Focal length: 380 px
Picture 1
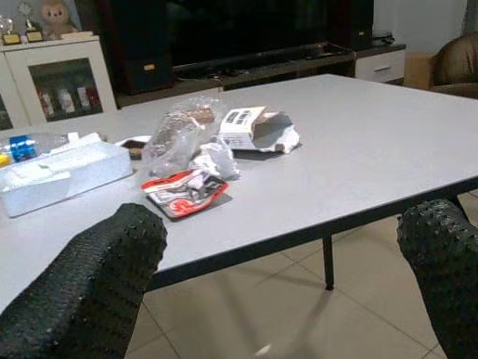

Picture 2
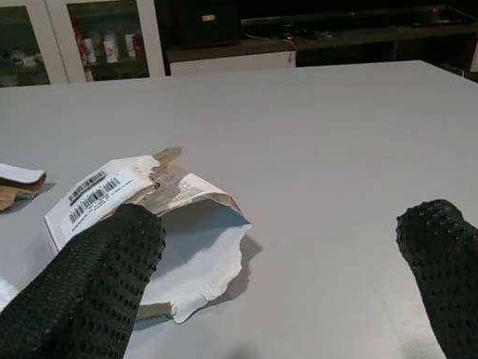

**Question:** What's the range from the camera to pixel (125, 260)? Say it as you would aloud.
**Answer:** eight centimetres

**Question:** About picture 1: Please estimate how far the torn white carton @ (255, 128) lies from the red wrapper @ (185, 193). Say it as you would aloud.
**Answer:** fourteen centimetres

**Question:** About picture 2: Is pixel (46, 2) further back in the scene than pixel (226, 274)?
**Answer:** yes

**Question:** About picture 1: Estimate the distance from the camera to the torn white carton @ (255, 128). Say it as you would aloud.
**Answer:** forty-six centimetres

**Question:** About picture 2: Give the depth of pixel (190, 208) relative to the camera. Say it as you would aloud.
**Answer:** twenty-one centimetres

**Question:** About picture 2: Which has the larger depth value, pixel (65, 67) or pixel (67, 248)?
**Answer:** pixel (65, 67)

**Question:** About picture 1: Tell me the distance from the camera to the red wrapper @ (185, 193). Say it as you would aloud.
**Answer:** thirty-seven centimetres

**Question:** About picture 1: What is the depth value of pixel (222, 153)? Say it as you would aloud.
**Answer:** forty-two centimetres

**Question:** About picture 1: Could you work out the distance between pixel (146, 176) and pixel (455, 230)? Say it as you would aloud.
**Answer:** forty-one centimetres

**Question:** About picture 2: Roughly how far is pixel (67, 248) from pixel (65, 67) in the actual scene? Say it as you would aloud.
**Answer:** one hundred forty-nine centimetres

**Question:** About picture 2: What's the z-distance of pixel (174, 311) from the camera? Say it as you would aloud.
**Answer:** eighteen centimetres

